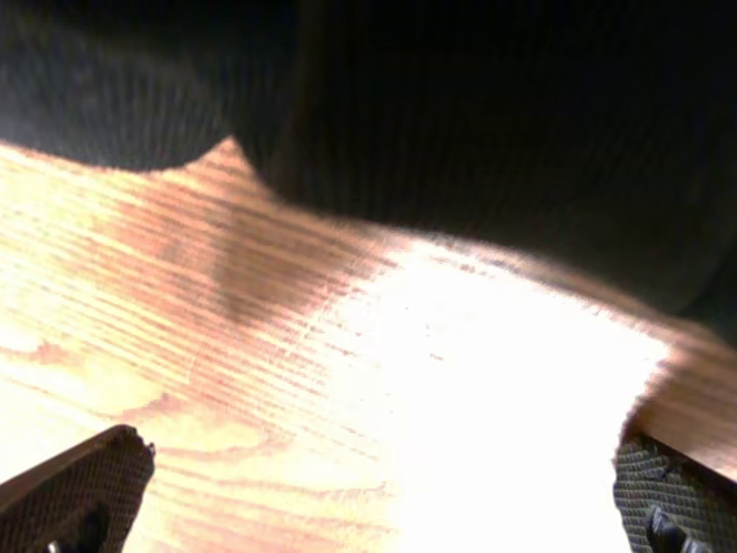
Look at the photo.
**How far are the pincers' tips from the black cloth @ <628, 137>? Tell me briefly.**
About 6.9 cm straight-line.

